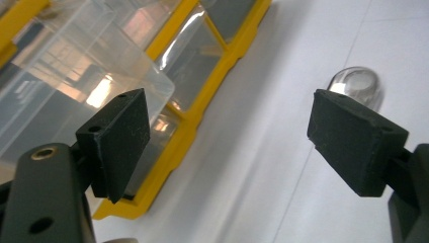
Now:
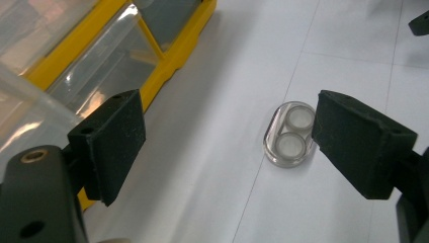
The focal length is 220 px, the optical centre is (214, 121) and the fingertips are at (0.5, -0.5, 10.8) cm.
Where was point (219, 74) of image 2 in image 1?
[277, 56]
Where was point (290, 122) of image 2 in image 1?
[348, 86]
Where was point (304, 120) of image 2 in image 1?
[363, 83]
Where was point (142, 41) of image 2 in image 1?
[209, 37]
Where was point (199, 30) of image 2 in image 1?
[258, 22]
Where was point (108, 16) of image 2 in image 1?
[182, 19]
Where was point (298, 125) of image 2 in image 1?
[357, 87]
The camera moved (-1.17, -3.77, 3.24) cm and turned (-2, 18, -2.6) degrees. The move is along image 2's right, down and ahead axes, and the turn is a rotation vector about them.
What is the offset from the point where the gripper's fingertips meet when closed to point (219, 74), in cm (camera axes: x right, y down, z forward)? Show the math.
Match in image 1: (277, 56)
Lens distortion: small
Corrected for the turn = (277, 56) rotated by (2, -18, 2.6) degrees = (209, 52)
Disparity in y = 52 − 74 = -22 px
Pixels from centre = 52 − 121 = -69 px
Depth = (focal length × move down − pixels from centre × move ahead) / disparity = (220 × (-3.77) − (-69) × 3.24) / (-22) = (-829.4 − (-223.56)) / (-22) = -605.84 / (-22) = 27.5 cm
Right of the camera = (x − centre x) × depth / focal length = (219 − 214) × 27.5 / 220 = 0.6 cm
Down from the camera = (y − centre y) × depth / focal length = (74 − 121) × 27.5 / 220 = -5.9 cm
From the fingertips = (right, down, depth) − fingertips = (0.6, -5.9, 27.5) − (0.5, -0.5, 10.8) = (0.1, -5.4, 16.7) cm
Between the fingers? no
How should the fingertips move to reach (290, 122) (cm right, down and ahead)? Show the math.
Match in image 1: (348, 86)
Lens distortion: small
Corrected for the turn = (348, 86) rotated by (2, -18, 2.6) degrees = (268, 87)
Disparity in y = 87 − 122 = -35 px
Pixels from centre = 87 − 121 = -34 px
Depth = (focal length × move down − pixels from centre × move ahead) / disparity = (220 × (-3.77) − (-34) × 3.24) / (-35) = (-829.4 − (-110.16)) / (-35) = -719.24 / (-35) = 20.5 cm
Right of the camera = (x − centre x) × depth / focal length = (290 − 214) × 20.5 / 220 = 7.1 cm
Down from the camera = (y − centre y) × depth / focal length = (122 − 121) × 20.5 / 220 = 0.1 cm
From the fingertips = (right, down, depth) − fingertips = (7.1, 0.1, 20.5) − (0.5, -0.5, 10.8) = (6.6, 0.6, 9.7) cm
Between the fingers? no
